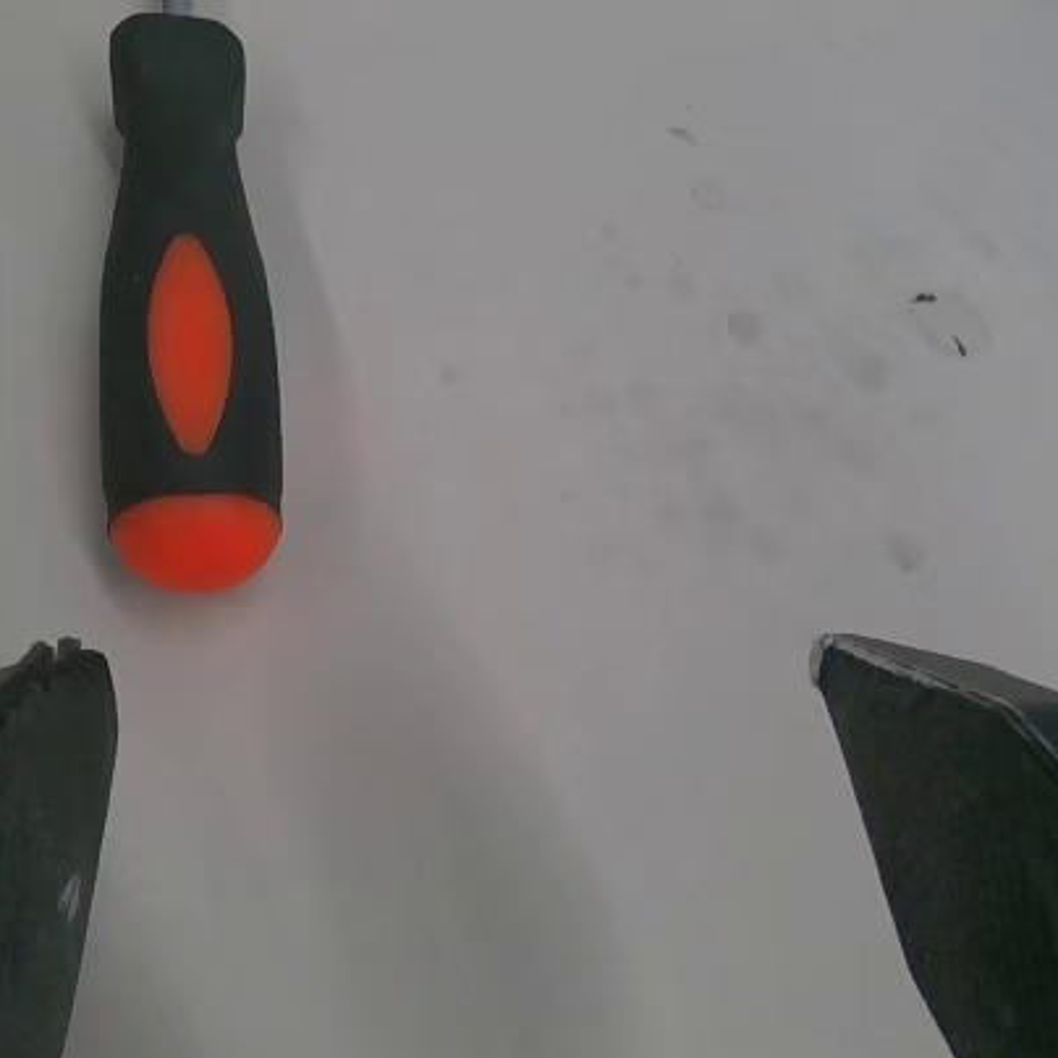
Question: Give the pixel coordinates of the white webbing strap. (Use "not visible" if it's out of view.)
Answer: not visible

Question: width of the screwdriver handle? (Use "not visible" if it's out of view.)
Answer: Maybe 2.2 centimeters.

